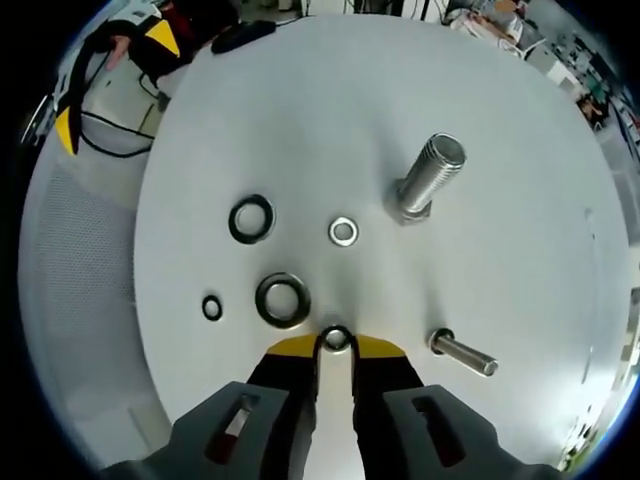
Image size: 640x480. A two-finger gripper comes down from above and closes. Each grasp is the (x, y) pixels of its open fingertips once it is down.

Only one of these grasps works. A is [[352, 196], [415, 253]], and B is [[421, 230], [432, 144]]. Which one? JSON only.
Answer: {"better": "B", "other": "misses"}

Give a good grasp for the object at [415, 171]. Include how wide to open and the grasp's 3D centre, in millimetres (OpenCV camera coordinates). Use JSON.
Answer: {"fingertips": [[395, 156], [452, 207]], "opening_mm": 41, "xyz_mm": [50, -33, 100]}

